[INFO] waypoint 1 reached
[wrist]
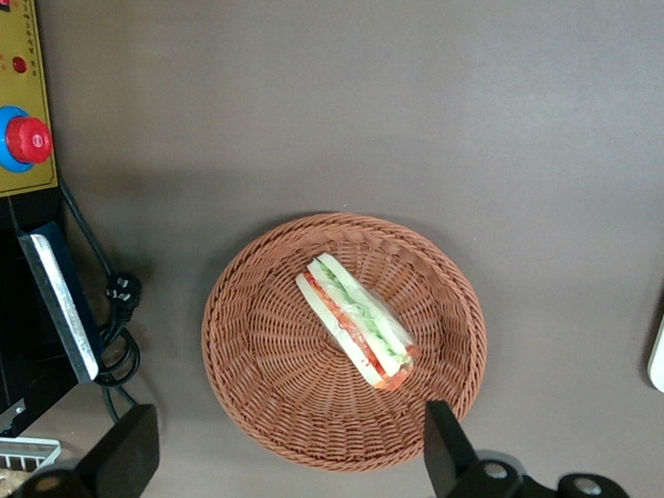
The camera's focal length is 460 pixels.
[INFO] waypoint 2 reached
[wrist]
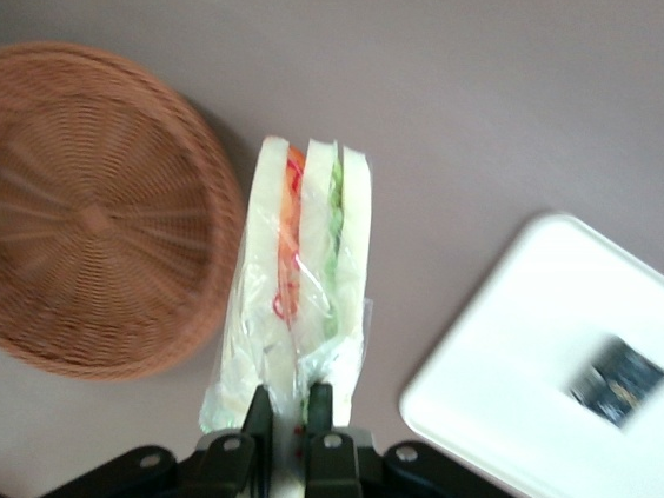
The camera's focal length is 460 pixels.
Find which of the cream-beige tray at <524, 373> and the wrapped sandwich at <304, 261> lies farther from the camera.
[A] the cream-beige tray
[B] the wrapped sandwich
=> A
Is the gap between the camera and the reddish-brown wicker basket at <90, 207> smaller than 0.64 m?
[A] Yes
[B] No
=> A
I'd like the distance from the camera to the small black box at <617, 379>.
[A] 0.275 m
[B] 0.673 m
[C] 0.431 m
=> C
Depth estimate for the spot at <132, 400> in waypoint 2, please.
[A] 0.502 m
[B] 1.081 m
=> A
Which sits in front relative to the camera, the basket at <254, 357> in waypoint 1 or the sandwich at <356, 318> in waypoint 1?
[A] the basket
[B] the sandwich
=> B
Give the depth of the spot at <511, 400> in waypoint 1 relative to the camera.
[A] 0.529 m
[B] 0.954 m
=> A
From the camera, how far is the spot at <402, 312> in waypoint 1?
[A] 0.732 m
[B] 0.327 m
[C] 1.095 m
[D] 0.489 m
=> D
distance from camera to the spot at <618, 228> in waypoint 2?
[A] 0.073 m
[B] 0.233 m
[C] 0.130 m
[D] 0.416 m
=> D
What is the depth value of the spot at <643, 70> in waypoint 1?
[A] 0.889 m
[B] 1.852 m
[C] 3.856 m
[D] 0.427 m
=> D
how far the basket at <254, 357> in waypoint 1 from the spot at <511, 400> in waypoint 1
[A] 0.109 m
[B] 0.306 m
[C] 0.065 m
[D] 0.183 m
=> B
